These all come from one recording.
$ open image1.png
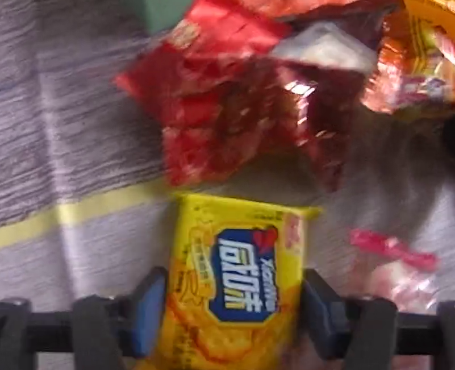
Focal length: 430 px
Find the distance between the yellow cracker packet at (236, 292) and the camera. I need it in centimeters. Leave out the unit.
14.0
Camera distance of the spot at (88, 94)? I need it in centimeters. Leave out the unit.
20.9
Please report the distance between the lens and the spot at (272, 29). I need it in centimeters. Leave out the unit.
19.7
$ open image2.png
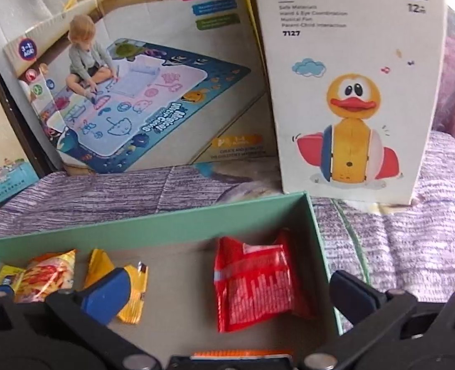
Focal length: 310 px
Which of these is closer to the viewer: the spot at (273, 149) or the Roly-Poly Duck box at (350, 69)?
Roly-Poly Duck box at (350, 69)
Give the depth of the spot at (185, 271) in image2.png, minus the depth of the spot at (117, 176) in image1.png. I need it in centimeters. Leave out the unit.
8.1
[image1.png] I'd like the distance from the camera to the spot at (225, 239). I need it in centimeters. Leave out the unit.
14.7
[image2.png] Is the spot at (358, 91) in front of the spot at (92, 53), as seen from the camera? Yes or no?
yes
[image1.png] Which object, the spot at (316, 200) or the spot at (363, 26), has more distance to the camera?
spot at (363, 26)
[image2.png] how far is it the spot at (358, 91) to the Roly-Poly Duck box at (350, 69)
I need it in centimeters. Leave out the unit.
2.0
